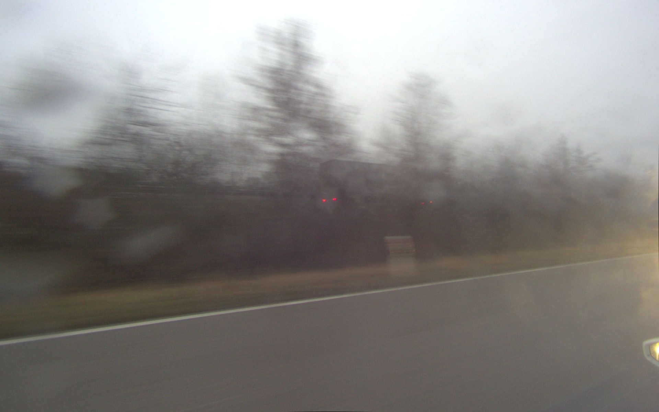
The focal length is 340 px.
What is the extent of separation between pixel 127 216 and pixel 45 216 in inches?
63.5

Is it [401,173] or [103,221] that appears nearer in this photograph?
[103,221]

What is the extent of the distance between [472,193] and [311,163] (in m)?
7.88

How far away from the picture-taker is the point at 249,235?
10969 mm

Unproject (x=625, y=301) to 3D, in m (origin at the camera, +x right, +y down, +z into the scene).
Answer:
(5.12, 1.57, 5.91)

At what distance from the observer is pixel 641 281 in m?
7.35

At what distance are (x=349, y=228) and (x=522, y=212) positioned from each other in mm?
11492

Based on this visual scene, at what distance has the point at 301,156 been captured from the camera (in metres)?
11.0

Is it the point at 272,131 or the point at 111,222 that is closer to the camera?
the point at 111,222

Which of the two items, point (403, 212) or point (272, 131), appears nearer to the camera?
point (272, 131)

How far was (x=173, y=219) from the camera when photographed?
9533 millimetres

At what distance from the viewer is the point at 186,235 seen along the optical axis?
31.3 ft

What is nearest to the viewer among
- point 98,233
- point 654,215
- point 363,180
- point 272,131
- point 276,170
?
point 98,233

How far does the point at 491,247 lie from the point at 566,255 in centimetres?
390

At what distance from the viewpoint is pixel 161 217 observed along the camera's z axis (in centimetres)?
883

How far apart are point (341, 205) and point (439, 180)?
4987mm

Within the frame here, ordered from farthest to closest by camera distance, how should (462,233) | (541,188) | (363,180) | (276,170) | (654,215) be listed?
(654,215), (541,188), (462,233), (363,180), (276,170)

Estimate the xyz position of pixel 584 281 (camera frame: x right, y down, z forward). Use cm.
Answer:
(541, 149, 724)

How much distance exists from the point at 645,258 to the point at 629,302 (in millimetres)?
7443

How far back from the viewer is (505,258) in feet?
36.0

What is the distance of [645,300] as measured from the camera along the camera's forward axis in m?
5.88

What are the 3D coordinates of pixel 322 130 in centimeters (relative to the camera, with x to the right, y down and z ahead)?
(-32, -258, 1157)

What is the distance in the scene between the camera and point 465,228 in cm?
1456
